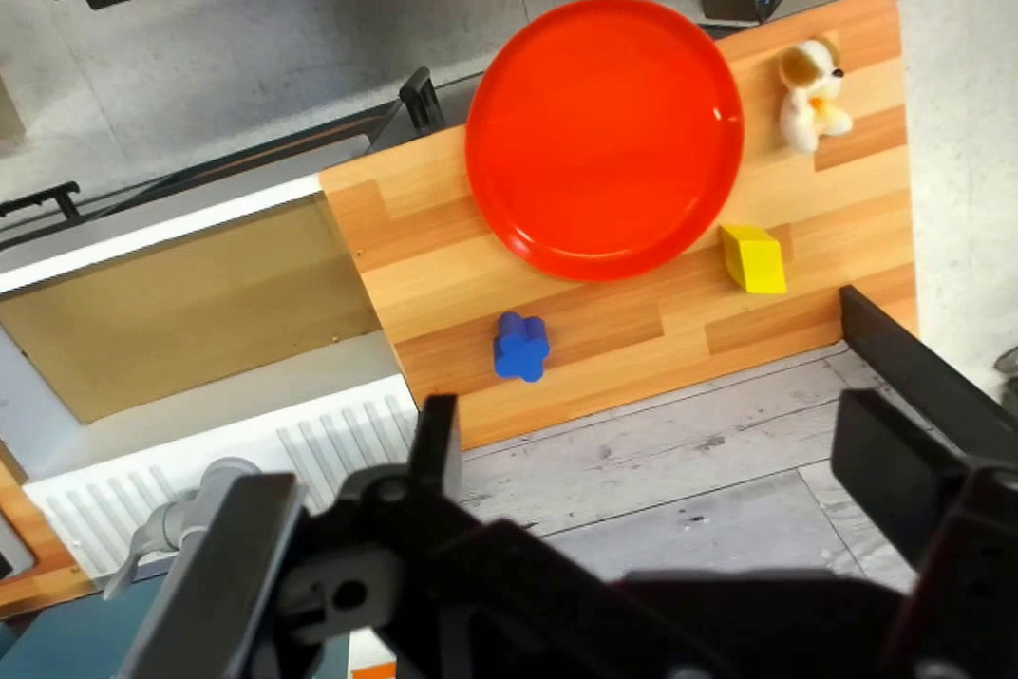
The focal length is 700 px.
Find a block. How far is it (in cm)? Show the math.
Position in the image: (749, 247)
Endpoints: (725, 263), (782, 254)
Span in the image = sqrt((782 - 725)**2 + (263 - 254)**2) = 58 px
True span ~ 3.6 cm
Distance from the camera = focal length * true span / span in the image = 700 * 3.6 / 58 = 43.4 cm
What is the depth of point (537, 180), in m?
0.469
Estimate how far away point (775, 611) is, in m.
0.089
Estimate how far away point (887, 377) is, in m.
0.460
